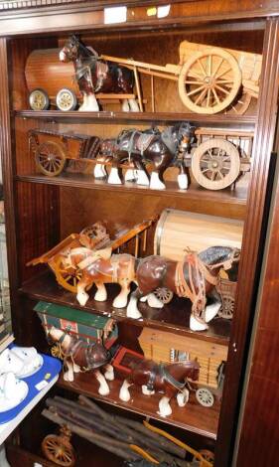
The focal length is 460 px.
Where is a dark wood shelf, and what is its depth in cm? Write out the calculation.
Location: (138, 116)
Endpoints: (15, 114), (255, 120)
Span in pixels = √((255 − 15)² + (120 − 114)²) = 240 px
Real span ≈ 68.8 cm
Distance = focal length × real span / span in pixels = 460 × 68.8 / 240 = 131.9 cm
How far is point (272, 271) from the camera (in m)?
1.145
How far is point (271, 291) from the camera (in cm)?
115.4
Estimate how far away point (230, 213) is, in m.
1.533
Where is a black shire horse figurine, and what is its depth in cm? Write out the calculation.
Location: (150, 153)
Endpoints: (96, 174), (191, 146)
Span in pixels = √((191 − 96)² + (174 − 146)²) = 99 px
Real span ≈ 30.0 cm
Distance = focal length × real span / span in pixels = 460 × 30.0 / 99 = 139.4 cm
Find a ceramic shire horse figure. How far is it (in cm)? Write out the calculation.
Location: (186, 281)
Endpoints: (132, 292), (238, 260)
Span in pixels = √((238 − 132)² + (292 − 260)²) = 111 px
Real span ≈ 33.2 cm
Distance = focal length × real span / span in pixels = 460 × 33.2 / 111 = 137.6 cm
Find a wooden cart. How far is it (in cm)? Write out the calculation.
Location: (207, 77)
Endpoints: (101, 57), (258, 82)
Span in pixels = √((258 − 101)² + (82 − 57)²) = 159 px
Real span ≈ 45.2 cm
Distance = focal length × real span / span in pixels = 460 × 45.2 / 159 = 130.8 cm
